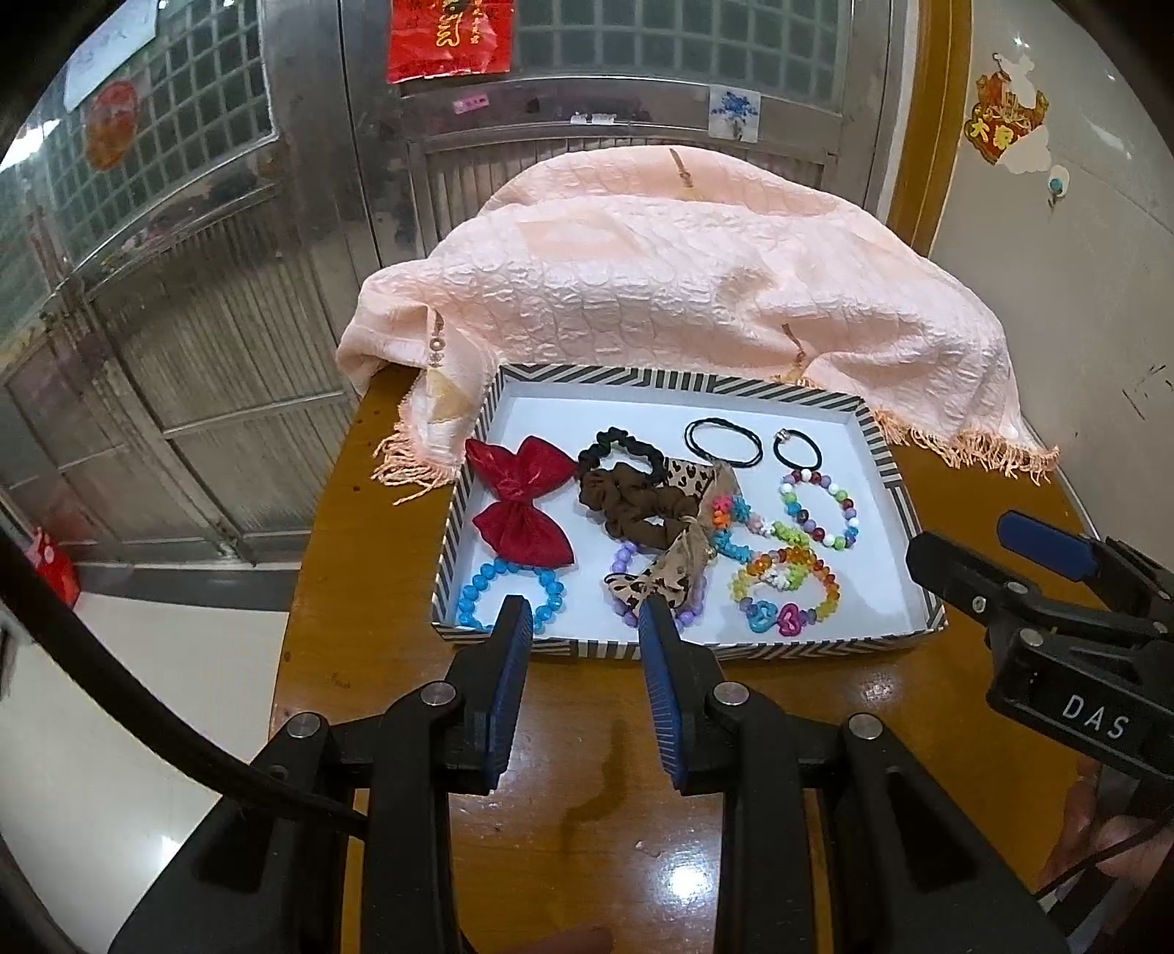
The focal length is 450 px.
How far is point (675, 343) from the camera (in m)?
0.392
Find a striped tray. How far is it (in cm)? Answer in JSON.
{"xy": [556, 402], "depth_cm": 38.4}
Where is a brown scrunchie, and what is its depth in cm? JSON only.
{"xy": [621, 492], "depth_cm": 29.9}
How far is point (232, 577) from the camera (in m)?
1.145
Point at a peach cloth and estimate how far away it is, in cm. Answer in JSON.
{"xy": [646, 256], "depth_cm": 35.5}
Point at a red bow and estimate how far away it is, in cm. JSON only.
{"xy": [519, 531], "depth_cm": 28.2}
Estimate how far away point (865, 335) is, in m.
0.369
